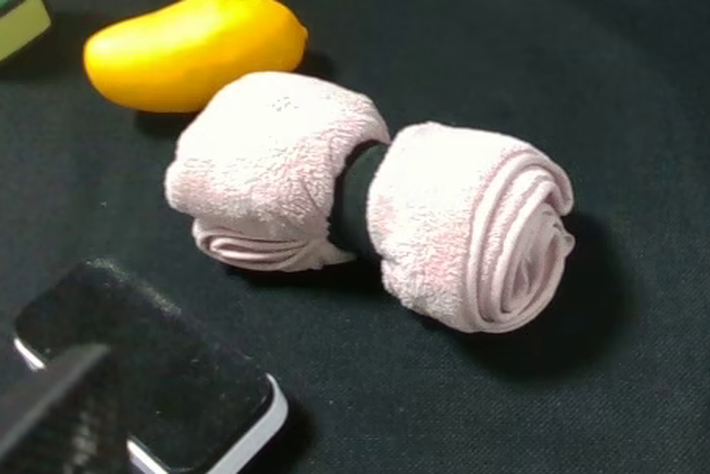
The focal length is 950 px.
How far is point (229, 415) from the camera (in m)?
0.385
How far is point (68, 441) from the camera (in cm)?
9.6
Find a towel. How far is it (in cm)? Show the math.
Position in the image: (257, 166)
Edges: (243, 267), (302, 75)
Apparent size = √((302 - 243)² + (267 - 75)²) = 201 px
Actual size ≈ 9.6 cm
Depth = focal length · actual size / apparent size = 950 · 9.6 / 201 = 45.4 cm
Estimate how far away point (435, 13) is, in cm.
60.1
